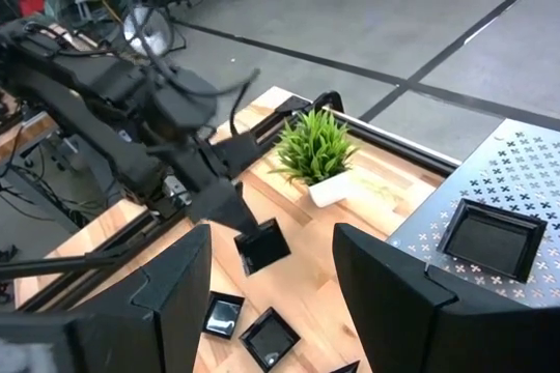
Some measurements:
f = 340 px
> To end up at the deep black square plate at (493, 236), does the small black plate at (269, 338) have to move farther from the camera or closer to it?
[a] closer
[b] farther
a
> which way sideways does the deep black square plate at (493, 236) need to go in the picture to line up with the gripper?
[a] right
[b] left
b
> Which horizontal direction does the small black plate at (269, 338) take toward the deep black square plate at (493, 236) in this image, right or left?
[a] right
[b] left
a
> Toward the deep black square plate at (493, 236) in the image: is the small black plate at (269, 338) moved up or down?
[a] down
[b] up
b
